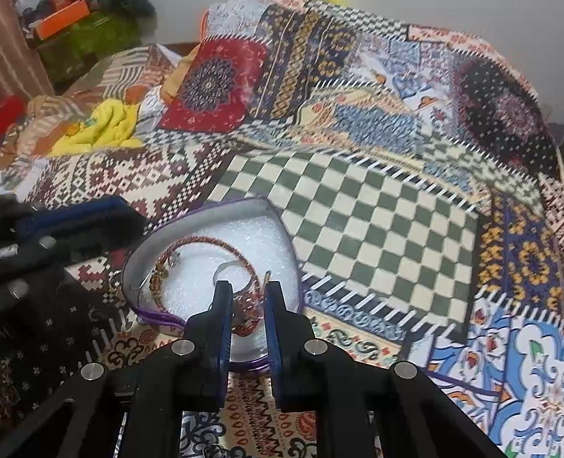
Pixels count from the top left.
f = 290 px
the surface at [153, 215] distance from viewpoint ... 0.216 m
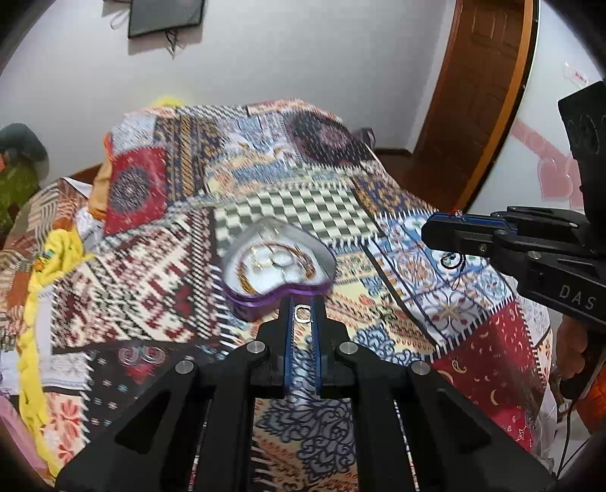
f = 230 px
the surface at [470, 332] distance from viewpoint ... 0.177 m
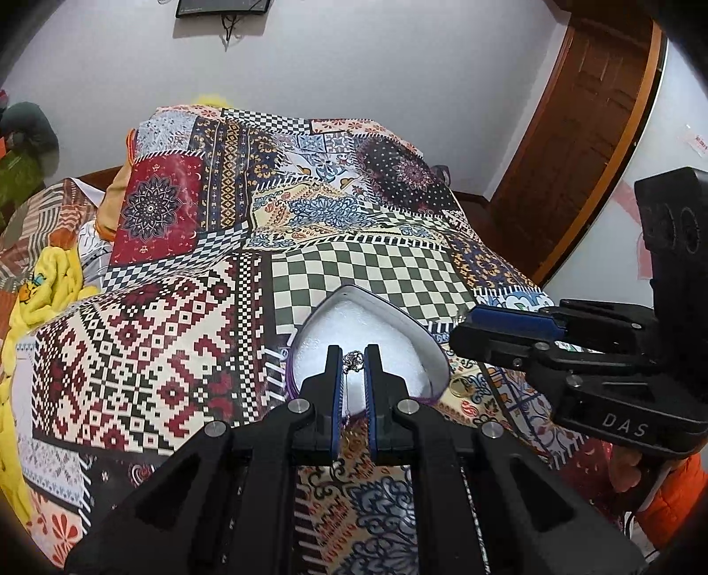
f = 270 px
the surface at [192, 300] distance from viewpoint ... 0.178 m
